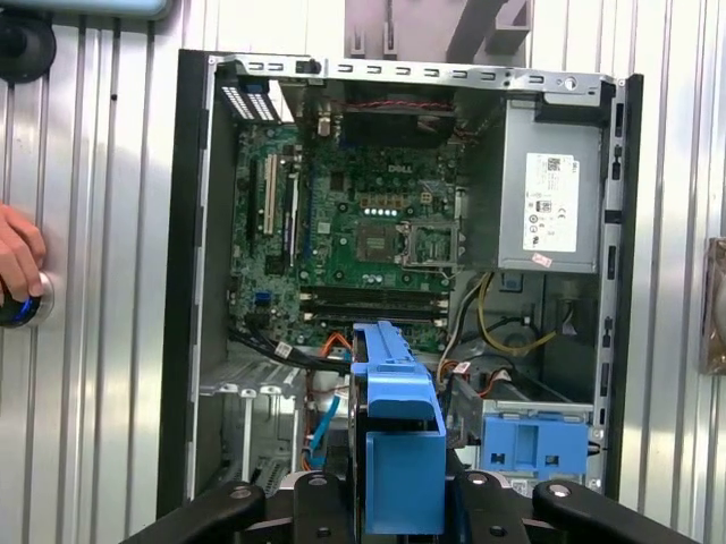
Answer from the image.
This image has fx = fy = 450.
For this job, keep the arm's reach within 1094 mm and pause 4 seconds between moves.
1. Please tell me the depth of the surface at (62, 50) as seen from the camera. [mm]
518 mm
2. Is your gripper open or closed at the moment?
It is closed around a blue plastic part.
3. Length of the straight line joining the surface at (238, 196) and the surface at (81, 483), in mm?
383 mm
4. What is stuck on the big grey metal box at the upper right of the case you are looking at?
a white printed label
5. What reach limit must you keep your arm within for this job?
The arm's reach must stay within 1094 mm.
6. How far is the surface at (474, 450) located from the spot seen at (23, 305), in mm?
489 mm
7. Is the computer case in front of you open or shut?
open
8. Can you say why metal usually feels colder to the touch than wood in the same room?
Metal conducts heat away from the skin faster than wood does.
